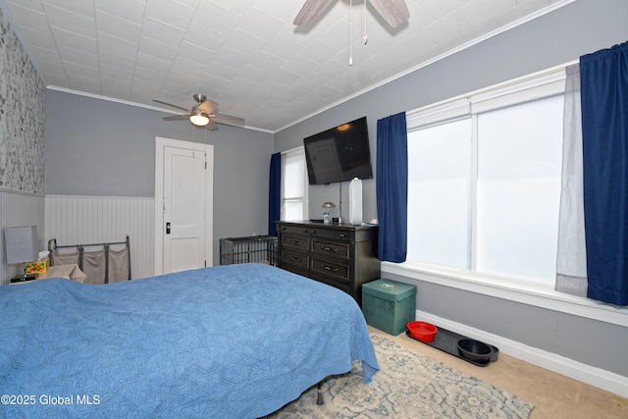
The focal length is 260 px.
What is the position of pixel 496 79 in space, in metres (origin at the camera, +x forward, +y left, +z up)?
(2.41, -1.66, 1.18)

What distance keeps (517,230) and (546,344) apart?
0.95m

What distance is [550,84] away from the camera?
2131mm

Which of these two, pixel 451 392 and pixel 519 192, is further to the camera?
pixel 519 192

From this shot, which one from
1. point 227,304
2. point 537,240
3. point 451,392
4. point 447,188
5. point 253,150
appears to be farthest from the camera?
point 253,150

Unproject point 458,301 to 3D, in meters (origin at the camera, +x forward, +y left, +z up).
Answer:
(2.67, -1.47, -0.93)

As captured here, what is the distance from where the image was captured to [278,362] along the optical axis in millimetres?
1306

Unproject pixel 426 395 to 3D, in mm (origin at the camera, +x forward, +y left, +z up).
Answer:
(1822, -777, -1290)

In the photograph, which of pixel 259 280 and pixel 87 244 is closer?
pixel 259 280

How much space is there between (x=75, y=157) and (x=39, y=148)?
18.2 inches

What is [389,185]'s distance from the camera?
123 inches

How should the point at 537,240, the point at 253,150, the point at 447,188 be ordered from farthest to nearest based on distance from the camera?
the point at 253,150, the point at 447,188, the point at 537,240

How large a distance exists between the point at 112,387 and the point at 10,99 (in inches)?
108

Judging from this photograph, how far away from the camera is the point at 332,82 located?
3.38 meters

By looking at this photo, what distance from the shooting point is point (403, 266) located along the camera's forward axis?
122 inches

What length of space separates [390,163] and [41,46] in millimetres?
3780

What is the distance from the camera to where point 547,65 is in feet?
6.97

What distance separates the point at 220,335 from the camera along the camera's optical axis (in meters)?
1.24

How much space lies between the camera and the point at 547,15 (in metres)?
2.12

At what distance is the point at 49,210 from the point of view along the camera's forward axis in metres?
3.47

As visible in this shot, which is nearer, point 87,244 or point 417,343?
point 417,343

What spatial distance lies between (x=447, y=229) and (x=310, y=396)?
213cm

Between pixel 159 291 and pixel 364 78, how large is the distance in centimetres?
312
